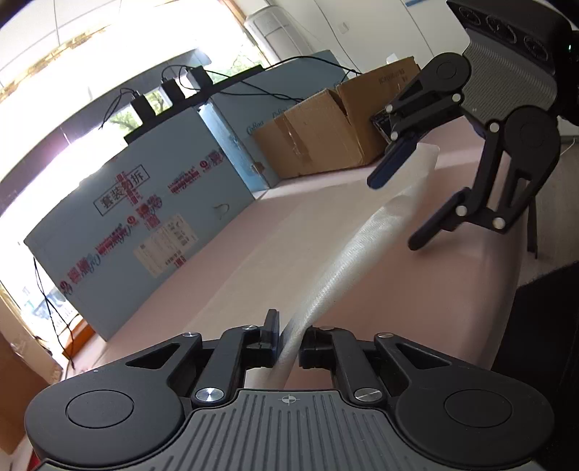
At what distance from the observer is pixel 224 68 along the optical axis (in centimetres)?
308.2

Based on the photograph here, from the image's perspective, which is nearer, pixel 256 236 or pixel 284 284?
pixel 284 284

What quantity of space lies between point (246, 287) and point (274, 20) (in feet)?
7.28

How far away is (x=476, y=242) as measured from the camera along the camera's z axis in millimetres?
167

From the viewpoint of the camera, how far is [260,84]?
1.968 feet

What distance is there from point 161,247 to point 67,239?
0.21m

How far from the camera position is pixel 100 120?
2536 millimetres

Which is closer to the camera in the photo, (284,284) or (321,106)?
(284,284)

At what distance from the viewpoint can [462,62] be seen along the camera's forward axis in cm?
13.7

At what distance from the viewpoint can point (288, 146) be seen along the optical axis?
0.53 meters

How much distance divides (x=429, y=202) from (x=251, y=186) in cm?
55.4

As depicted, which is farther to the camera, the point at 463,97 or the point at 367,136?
the point at 367,136

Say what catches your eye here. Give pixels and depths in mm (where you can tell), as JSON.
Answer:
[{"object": "white shopping bag", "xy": [347, 261]}, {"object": "open brown carton", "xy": [318, 134], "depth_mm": 431}, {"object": "large blue box", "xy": [145, 217], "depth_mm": 487}, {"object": "pink table", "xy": [235, 261]}]

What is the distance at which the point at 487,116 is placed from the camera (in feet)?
0.41

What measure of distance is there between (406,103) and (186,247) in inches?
19.37

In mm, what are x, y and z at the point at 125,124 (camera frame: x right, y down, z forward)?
(-2160, -1648, 2757)

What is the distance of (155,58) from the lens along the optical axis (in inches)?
102.64

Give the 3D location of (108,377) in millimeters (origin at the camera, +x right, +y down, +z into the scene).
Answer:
(-52, 36, 57)
